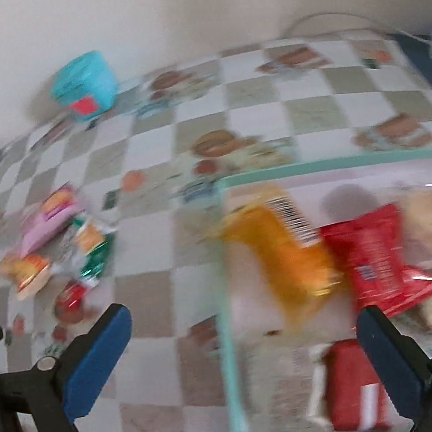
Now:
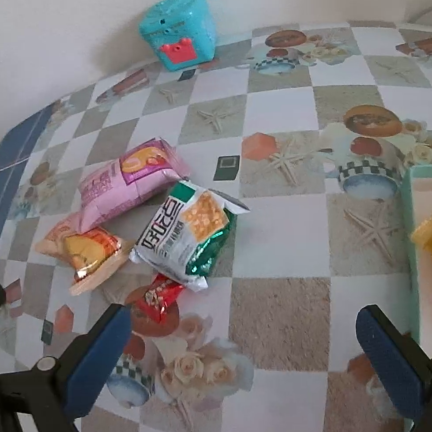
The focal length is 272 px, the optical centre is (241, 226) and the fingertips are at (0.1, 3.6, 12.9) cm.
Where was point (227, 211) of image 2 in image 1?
[103, 231]
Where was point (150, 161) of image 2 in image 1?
[59, 202]
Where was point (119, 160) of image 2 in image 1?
[42, 202]
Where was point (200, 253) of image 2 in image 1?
[88, 262]
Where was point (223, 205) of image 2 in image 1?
[102, 227]
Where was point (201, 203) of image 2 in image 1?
[88, 228]
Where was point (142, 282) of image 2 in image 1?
[62, 288]
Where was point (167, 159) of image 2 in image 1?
[70, 199]
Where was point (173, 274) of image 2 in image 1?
[74, 279]
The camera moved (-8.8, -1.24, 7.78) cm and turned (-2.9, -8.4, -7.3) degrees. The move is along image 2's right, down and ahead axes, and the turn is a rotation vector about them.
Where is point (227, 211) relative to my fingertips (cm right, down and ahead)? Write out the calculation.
Match in image 1: (103, 231)
Lens distortion: too large to triangulate
Estimated depth ≈ 18.1 cm
Right of the camera = (x − centre x) × depth / focal length = (227 − 241) × 18.1 / 272 = -0.9 cm
Down from the camera = (y − centre y) × depth / focal length = (211 − 226) × 18.1 / 272 = -1.0 cm
Offset = (right, down, depth) − fingertips = (-0.9, -1.0, 18.1) − (0.1, 3.6, 12.9) = (-1.0, -4.6, 5.2) cm
Would closing now pinch that exact spot? no
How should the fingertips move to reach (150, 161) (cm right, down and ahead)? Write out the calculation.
Match in image 1: (59, 202)
Lens distortion: too large to triangulate
Estimated depth ≈ 20.5 cm
Right of the camera ≈ -7.3 cm
Down from the camera ≈ -5.2 cm
Offset = (right, down, depth) − fingertips = (-7.3, -5.2, 20.5) − (0.1, 3.6, 12.9) = (-7.4, -8.8, 7.6) cm
Would closing now pinch that exact spot? no
